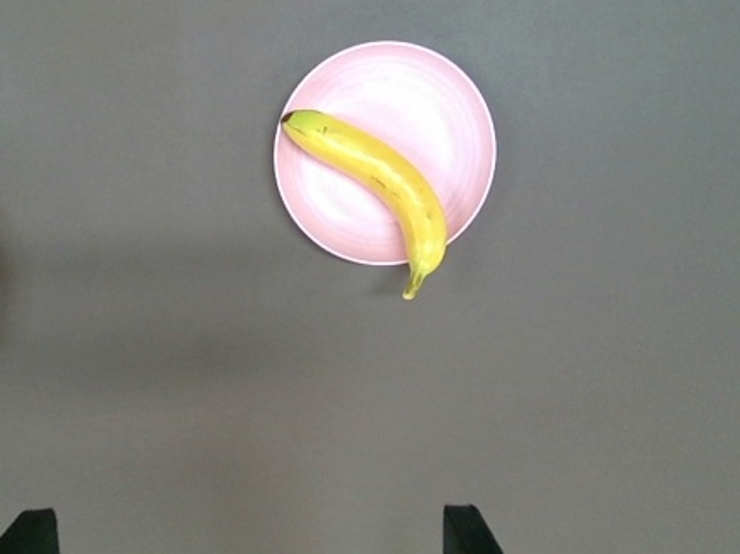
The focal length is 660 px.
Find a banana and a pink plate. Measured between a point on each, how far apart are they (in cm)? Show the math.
Banana: pixel (330, 139), depth ~ 56.6 cm
Pink plate: pixel (397, 92), depth ~ 59.0 cm
Offset across the image ~ 7.9 cm
Depth offset = 59.0 - 56.6 = 2.4 cm
Total distance = sqrt(offset across the image**2 + depth offset**2) = sqrt(7.9**2 + 2.4**2) = 8.3 cm
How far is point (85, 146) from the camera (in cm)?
61.6
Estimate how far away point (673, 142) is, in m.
0.594
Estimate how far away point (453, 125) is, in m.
0.593
